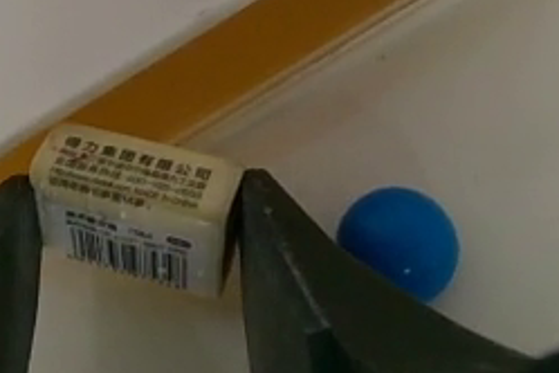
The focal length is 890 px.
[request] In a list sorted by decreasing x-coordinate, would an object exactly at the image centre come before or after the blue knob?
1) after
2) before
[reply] 1
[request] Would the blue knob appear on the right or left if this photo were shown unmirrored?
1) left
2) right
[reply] 2
